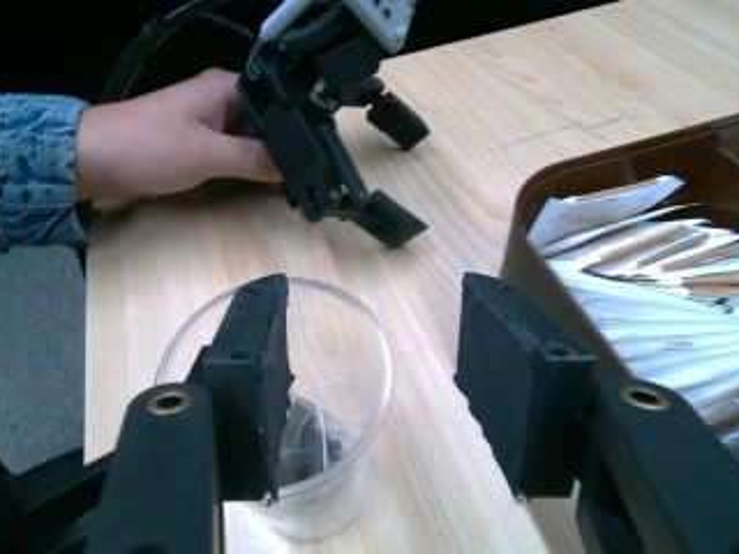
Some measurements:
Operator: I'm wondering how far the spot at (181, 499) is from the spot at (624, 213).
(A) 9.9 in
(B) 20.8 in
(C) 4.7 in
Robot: (A)
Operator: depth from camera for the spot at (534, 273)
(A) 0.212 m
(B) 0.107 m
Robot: (A)
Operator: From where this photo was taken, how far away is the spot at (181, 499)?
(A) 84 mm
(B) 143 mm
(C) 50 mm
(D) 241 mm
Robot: (C)
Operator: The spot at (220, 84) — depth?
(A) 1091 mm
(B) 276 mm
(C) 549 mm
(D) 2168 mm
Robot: (B)
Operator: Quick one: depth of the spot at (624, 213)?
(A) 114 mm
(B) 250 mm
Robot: (B)
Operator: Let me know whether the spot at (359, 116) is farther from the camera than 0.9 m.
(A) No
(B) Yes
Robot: (A)
